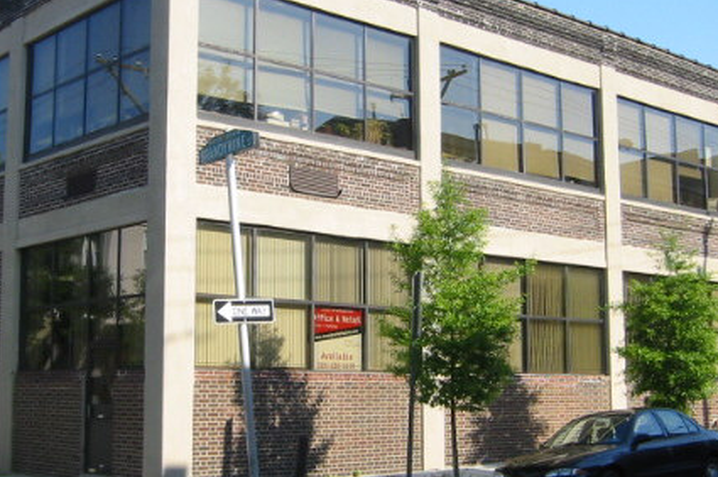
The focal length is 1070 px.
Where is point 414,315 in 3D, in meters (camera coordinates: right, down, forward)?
(0.77, 1.06, 14.87)

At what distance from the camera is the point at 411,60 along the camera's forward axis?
1985 centimetres

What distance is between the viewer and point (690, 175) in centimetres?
2585

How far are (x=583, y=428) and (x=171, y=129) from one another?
7.45 meters

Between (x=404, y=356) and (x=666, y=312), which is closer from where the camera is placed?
(x=404, y=356)

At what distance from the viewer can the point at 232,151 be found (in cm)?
1331

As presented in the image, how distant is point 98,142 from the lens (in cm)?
1751

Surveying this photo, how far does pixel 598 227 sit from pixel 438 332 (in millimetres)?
8464

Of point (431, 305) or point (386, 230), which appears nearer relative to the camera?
point (431, 305)

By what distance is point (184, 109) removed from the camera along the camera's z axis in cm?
1619

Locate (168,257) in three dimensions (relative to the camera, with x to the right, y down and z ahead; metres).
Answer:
(-2.83, 0.29, 15.75)

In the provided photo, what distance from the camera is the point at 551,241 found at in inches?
855

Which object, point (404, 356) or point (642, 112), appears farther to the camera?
point (642, 112)

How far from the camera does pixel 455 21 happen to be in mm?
20613

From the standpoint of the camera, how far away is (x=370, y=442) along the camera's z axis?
18.1 meters

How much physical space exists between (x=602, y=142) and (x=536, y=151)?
2.04 meters

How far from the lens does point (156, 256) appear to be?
1587cm

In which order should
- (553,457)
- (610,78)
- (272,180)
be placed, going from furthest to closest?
(610,78) → (272,180) → (553,457)

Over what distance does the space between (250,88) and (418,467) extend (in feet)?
23.4

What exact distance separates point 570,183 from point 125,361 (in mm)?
10382

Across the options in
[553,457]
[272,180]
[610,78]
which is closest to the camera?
[553,457]

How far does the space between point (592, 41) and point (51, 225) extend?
40.1ft

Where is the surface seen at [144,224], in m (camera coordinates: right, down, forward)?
(-3.33, -0.22, 16.50)
